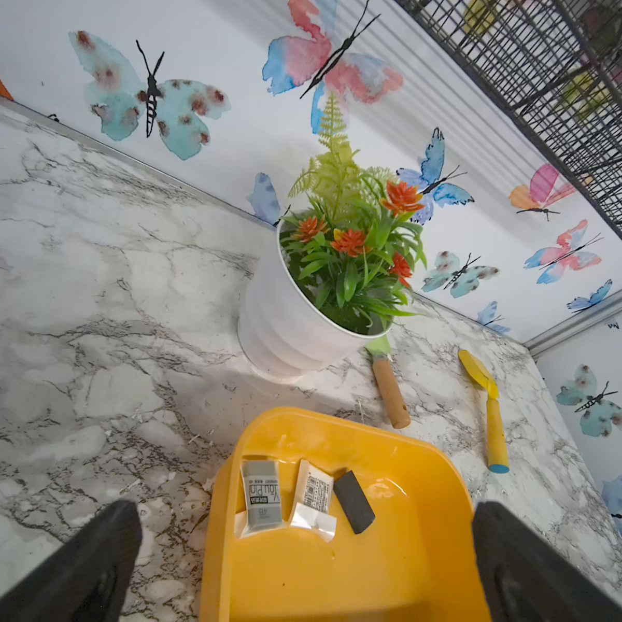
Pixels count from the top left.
To bring the tool in line with the potted plant at pixel column 327, row 290, nudge it right.
In the pointing direction, the distance still to close between the jaws and the eraser at pixel column 348, row 491 is 15.8 cm.
The off-center distance of the eraser at pixel column 348, row 491 from the gripper centerline is 4.2 cm to the right.
